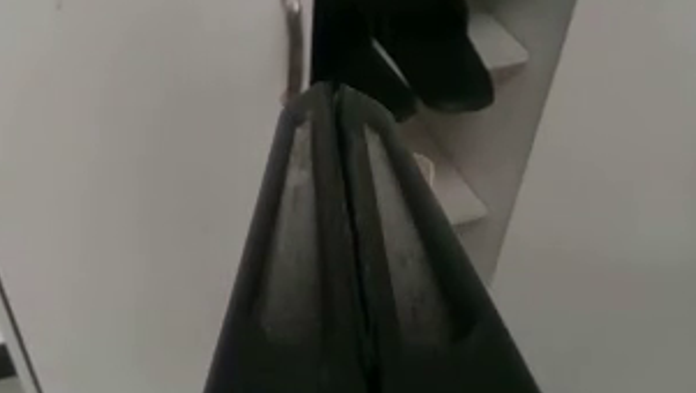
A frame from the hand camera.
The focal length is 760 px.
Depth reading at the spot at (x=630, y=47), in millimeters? 580 millimetres
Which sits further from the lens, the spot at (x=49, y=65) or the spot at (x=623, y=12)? The spot at (x=623, y=12)
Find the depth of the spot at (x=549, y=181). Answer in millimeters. 688 millimetres
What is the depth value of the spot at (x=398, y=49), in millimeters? 648 millimetres
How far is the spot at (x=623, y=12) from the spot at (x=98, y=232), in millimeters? 405 millimetres
